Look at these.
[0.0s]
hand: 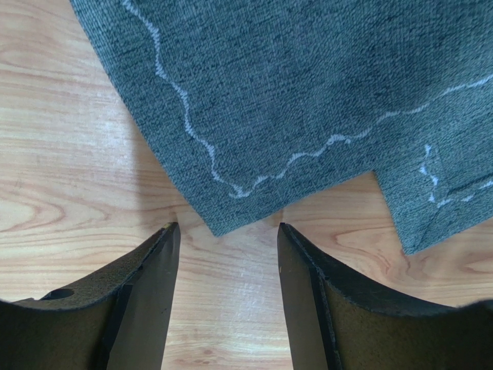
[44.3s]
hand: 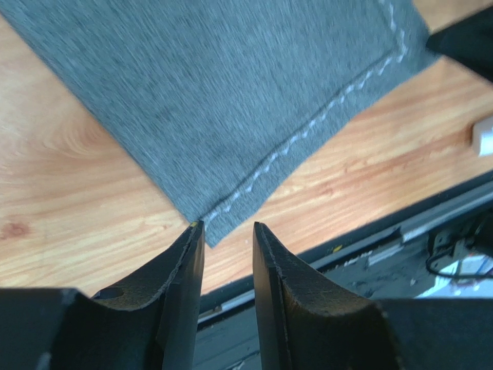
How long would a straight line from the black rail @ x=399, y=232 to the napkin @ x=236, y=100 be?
The distance is about 10.9 in.
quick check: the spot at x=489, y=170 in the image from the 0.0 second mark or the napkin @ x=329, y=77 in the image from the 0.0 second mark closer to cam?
The napkin @ x=329, y=77 in the image from the 0.0 second mark is closest.
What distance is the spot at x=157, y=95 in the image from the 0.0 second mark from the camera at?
Close to 4.6 in.
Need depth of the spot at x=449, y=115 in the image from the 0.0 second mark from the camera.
Maybe 5.3 in.
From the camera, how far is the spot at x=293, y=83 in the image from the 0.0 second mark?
Its depth is about 4.7 in.
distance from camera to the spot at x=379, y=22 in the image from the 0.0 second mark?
The camera is 4.4 in from the spot at x=379, y=22 in the image from the 0.0 second mark.
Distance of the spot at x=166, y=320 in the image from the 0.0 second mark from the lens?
About 4.7 in from the camera.
